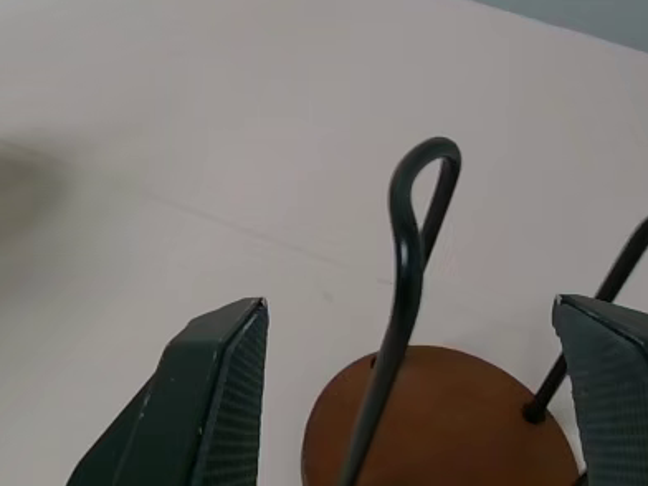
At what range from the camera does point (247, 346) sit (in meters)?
0.086

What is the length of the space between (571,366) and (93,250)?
0.839ft

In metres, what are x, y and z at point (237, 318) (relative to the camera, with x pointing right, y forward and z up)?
(-0.012, 0.089, -0.010)

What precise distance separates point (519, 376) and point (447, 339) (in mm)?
36

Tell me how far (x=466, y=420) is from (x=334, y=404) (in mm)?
54

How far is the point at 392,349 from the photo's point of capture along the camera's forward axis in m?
0.161

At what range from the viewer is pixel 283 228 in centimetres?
33.9

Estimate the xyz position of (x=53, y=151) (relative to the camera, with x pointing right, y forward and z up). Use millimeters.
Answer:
(-145, 354, 49)

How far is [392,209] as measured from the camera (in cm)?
15.3

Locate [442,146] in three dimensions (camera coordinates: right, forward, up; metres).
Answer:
(0.032, 0.177, 0.026)

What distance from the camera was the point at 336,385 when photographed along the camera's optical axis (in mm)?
263

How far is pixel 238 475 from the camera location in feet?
0.254

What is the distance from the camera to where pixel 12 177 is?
1.101ft

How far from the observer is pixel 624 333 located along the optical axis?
0.081m

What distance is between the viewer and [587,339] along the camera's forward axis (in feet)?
0.303
